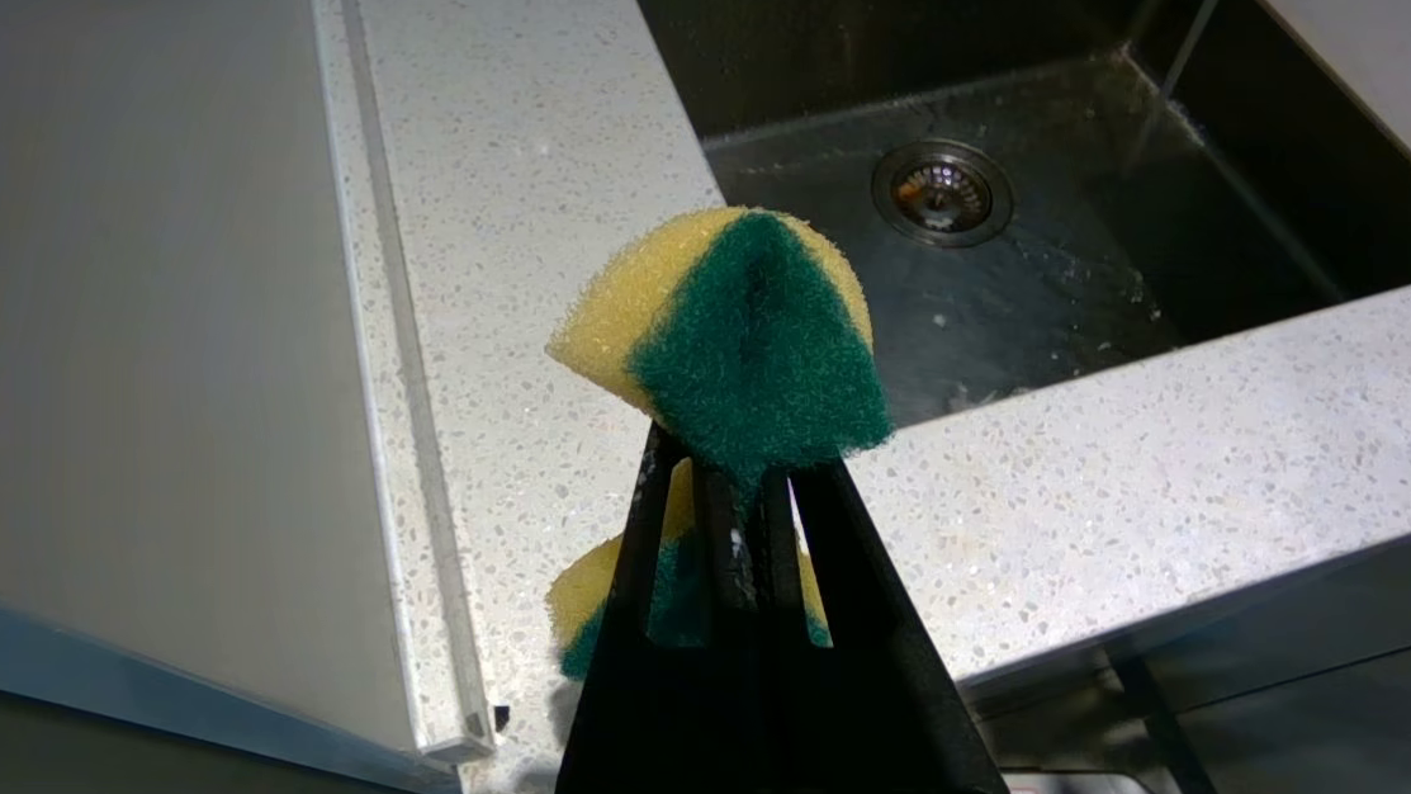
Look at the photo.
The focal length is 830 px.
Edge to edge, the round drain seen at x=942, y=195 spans 117 millimeters.
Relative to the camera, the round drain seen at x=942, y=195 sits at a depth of 697 millimeters.
